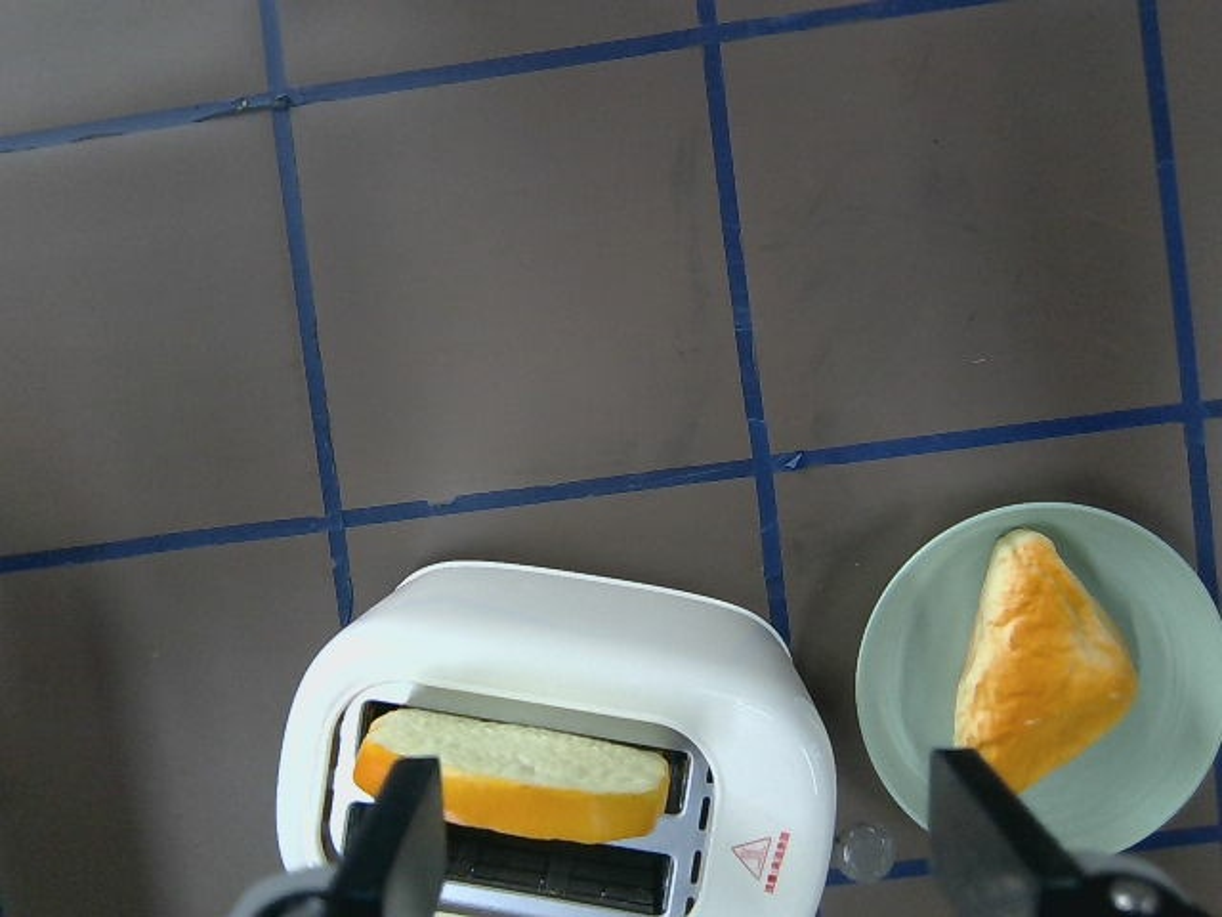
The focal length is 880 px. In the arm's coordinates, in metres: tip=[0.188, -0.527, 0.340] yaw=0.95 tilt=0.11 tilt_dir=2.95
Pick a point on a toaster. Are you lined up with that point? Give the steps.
Toaster: pixel (676, 673)
Going straight down, the gripper lands at: (668, 566)
Offset right in the image ≈ 0.002 m
Offset up in the image ≈ -0.025 m
Image right, in the arm's axes = (cos(yaw), sin(yaw)) = (cos(0.95), sin(0.95)) = (0.582, 0.813)
Image up, in the arm's axes = (-sin(yaw), cos(yaw)) = (-0.813, 0.582)
Move = offset right × image right + offset up × image up = 0.002 × (0.582, 0.813) + (-0.025) × (-0.813, 0.582) = (0.021, -0.013) m
New position = tip + move = (0.188, -0.527) + (0.021, -0.013) = (0.209, -0.540) m
Length of the move = √(0.021² + (-0.013)²) = 0.025 m
Lined up (within 0.02 m)? 0.025 ≥ 0.02, so no
